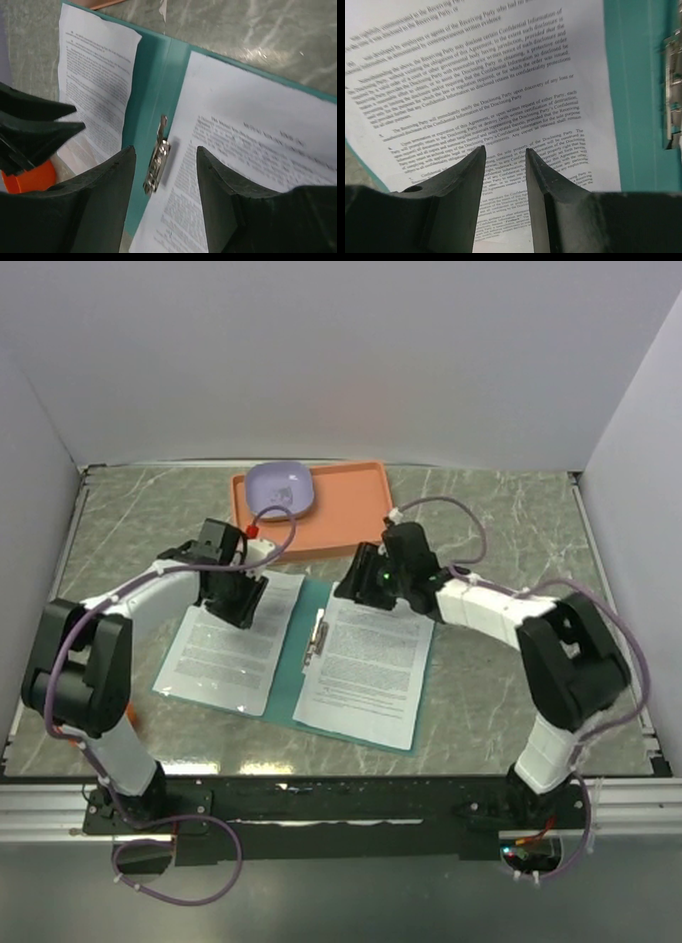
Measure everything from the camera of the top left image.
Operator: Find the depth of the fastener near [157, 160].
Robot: 24.5 centimeters
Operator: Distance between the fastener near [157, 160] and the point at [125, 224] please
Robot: 16.1 centimeters
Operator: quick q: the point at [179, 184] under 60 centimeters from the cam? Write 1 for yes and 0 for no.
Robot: 1
